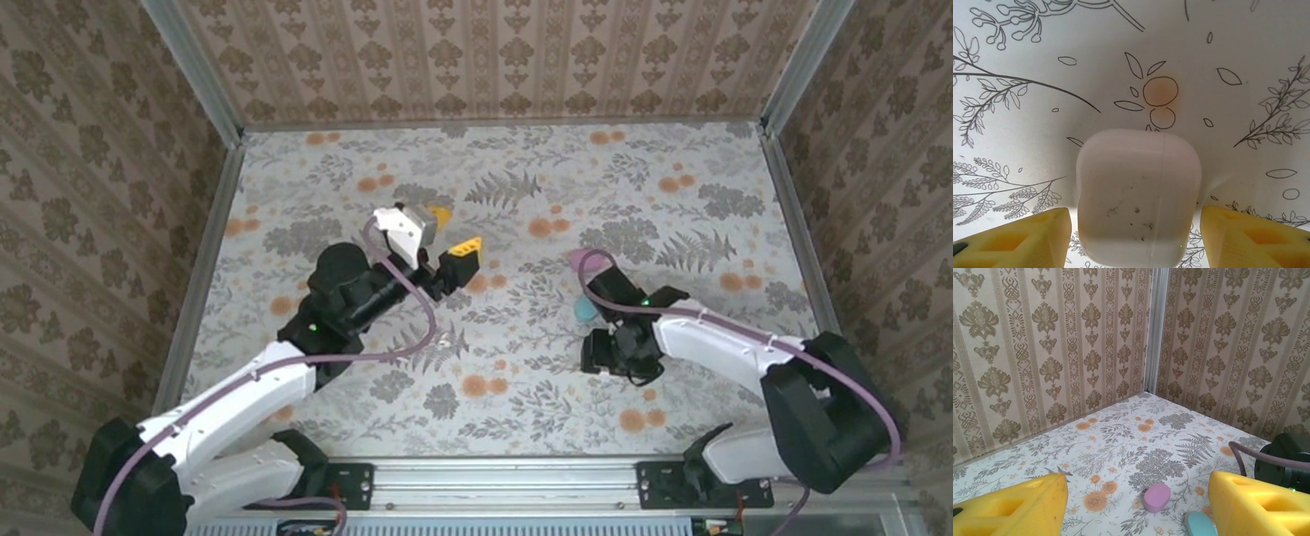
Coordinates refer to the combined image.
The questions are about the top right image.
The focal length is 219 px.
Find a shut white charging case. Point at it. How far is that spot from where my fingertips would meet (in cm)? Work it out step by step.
Where the fingertips would meet: at (1136, 216), depth ≈ 9.3 cm
Shut white charging case: at (1137, 190), depth ≈ 7.9 cm
Forward = object depth - fingertip depth = 7.9 - 9.3 = -1.4 cm
Right of the fingertips ≈ 0.0 cm
Down from the fingertips ≈ -1.5 cm
Distance = sqrt(forward^2 + right^2 + down^2) = sqrt((-1.4)^2 + 0.0^2 + (-1.5)^2) = 2.1 cm
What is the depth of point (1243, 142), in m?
0.08
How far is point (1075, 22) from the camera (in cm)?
7.4
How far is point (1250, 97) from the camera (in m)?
0.08
